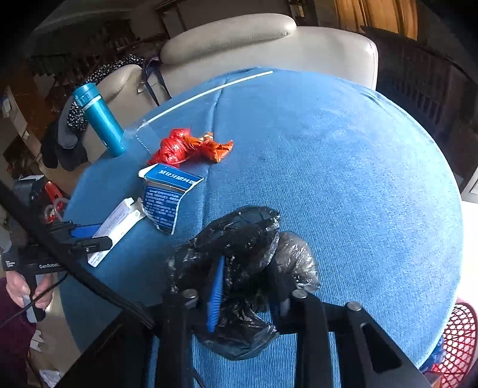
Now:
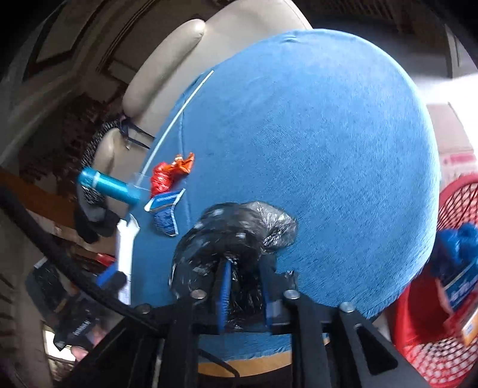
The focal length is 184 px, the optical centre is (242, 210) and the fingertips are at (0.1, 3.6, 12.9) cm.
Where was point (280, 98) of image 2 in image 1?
[364, 152]
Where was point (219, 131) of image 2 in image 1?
[280, 140]
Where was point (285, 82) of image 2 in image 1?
[368, 138]
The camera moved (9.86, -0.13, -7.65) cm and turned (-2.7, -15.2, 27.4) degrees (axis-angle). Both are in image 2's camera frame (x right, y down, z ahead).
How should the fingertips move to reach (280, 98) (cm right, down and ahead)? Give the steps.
Same point in image 1: (364, 152)
Lens distortion: too large to triangulate
Depth: about 22.9 cm
Right of the camera: about 5.5 cm
Down from the camera: about -16.4 cm
Offset = (right, down, depth) - fingertips = (5.5, -16.4, 22.9) - (0.1, 3.6, 12.9) = (5.4, -20.0, 10.0) cm
Is that point where the fingertips would close? no
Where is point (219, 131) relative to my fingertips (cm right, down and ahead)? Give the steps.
Same point in image 1: (280, 140)
Lens distortion: small
Corrected for the turn = (280, 140) rotated by (2.7, 15.2, -27.4) degrees = (291, 102)
Shift in x = 291 - 219 = 72 px
Pixels from centre = 291 - 242 = 49 px
Depth = (focal length * move right - pixels from centre * move ahead) / shift = (184 * 9.86 - 49 * (-7.65)) / 72 = (1814.24 - (-374.85)) / 72 = 2189.09 / 72 = 30.4 cm
Right of the camera: about -4.1 cm
Down from the camera: about -14.0 cm
Offset = (right, down, depth) - fingertips = (-4.1, -14.0, 30.4) - (0.1, 3.6, 12.9) = (-4.2, -17.6, 17.5) cm
Is that point where the fingertips would close? no
